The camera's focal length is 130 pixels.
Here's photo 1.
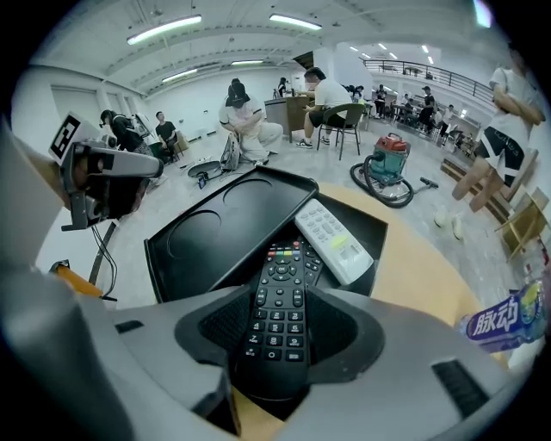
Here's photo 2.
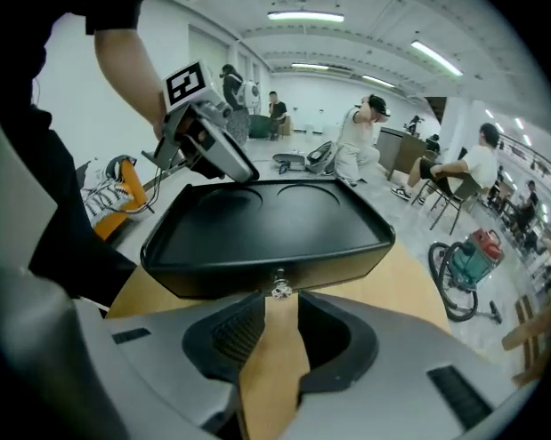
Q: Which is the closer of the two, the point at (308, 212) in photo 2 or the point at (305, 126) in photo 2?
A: The point at (308, 212) in photo 2 is closer to the camera.
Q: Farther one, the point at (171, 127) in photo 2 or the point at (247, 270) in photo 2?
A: It's the point at (171, 127) in photo 2.
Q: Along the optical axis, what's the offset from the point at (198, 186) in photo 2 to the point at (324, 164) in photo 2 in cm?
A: Looks like 127.7 cm.
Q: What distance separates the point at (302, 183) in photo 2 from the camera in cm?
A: I'd say 20.1 cm.
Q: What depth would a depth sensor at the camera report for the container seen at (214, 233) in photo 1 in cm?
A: It's 15.4 cm away.
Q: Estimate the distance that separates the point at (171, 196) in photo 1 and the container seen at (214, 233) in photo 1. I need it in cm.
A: Just about 178.8 cm.
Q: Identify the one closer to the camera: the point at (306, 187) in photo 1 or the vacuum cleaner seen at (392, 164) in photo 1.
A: Going with the point at (306, 187) in photo 1.
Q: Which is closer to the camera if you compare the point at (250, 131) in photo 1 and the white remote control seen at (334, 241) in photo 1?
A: It's the white remote control seen at (334, 241) in photo 1.
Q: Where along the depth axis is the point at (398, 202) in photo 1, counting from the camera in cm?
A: The point at (398, 202) in photo 1 sits about 85.1 cm away.
